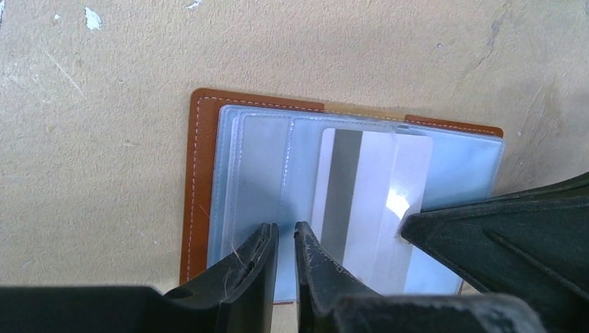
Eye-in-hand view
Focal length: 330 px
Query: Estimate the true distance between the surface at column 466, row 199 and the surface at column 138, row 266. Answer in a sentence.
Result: The surface at column 466, row 199 and the surface at column 138, row 266 are 170 mm apart.
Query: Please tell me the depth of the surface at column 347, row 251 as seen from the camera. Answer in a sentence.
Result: Seen from the camera, the surface at column 347, row 251 lies at a depth of 167 mm.
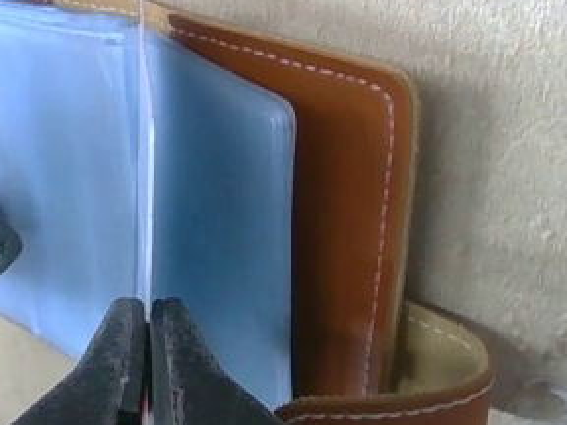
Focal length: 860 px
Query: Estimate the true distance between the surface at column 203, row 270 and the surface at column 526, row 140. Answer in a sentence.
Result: The surface at column 203, row 270 and the surface at column 526, row 140 are 65 mm apart.
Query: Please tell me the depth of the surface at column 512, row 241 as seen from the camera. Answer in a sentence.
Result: Seen from the camera, the surface at column 512, row 241 lies at a depth of 144 mm.
